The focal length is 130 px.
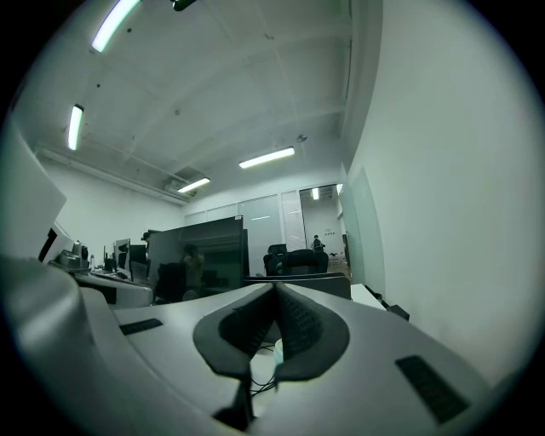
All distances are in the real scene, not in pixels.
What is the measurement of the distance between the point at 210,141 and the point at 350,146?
3651 mm

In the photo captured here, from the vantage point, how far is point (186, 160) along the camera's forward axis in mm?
3231

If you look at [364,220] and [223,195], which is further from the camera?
[223,195]

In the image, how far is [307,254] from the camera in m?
1.385

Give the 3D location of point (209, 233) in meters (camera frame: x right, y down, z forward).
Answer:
(-0.248, 0.056, 0.453)

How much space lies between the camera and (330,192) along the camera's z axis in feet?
10.744

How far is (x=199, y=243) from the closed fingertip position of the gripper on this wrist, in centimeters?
45.1

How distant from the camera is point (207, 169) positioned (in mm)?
4058

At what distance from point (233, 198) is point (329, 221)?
112.76 inches

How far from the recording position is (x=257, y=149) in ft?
11.447

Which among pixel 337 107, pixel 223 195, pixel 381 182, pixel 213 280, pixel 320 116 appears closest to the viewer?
pixel 213 280

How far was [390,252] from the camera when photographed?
4.691 ft

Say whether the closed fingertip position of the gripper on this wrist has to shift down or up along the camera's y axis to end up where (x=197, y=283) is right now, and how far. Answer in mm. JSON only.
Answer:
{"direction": "down", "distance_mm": 187}

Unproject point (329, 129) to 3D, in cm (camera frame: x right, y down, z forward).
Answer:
(151.1, -249.7, 305.7)

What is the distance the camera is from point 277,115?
250.9 cm

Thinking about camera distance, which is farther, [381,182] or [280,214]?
[280,214]

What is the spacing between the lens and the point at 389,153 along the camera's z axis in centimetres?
115.1

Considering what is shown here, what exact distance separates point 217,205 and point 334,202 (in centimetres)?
354.3

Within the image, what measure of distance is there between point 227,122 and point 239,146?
86.4 centimetres

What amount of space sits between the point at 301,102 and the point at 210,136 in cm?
231.6

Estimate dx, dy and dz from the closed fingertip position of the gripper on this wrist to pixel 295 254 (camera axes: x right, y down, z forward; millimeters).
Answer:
(246, 356, 1346)

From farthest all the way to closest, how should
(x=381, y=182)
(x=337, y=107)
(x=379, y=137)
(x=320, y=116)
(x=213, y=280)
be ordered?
(x=320, y=116)
(x=337, y=107)
(x=381, y=182)
(x=379, y=137)
(x=213, y=280)

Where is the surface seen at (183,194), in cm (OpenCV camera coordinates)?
(-352.1, -93.2, 432.6)

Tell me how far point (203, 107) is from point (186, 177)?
9.987 ft

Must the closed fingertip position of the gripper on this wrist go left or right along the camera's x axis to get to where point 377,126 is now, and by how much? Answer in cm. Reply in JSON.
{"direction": "right", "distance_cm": 132.6}

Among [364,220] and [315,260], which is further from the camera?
[364,220]

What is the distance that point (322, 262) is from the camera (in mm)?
1335
